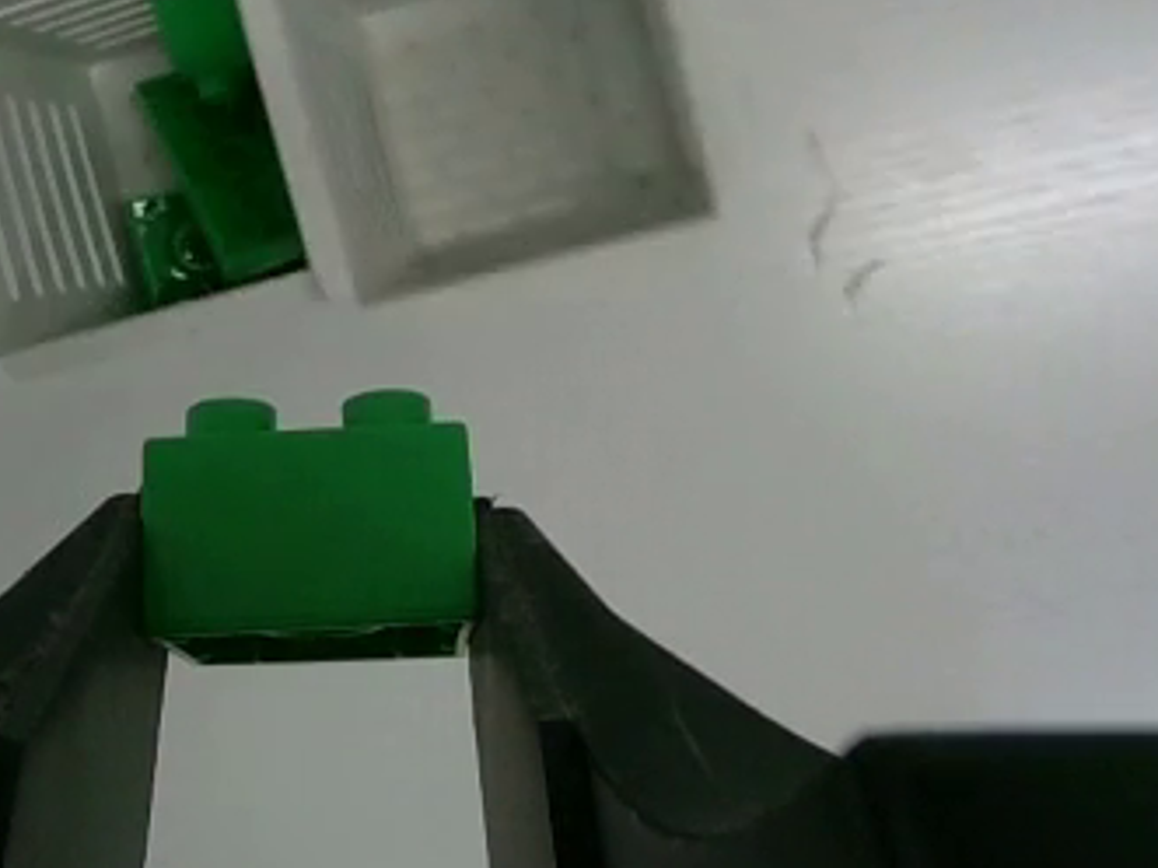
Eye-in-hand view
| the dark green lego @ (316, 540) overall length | 3.2 centimetres |
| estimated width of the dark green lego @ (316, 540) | 2.2 centimetres |
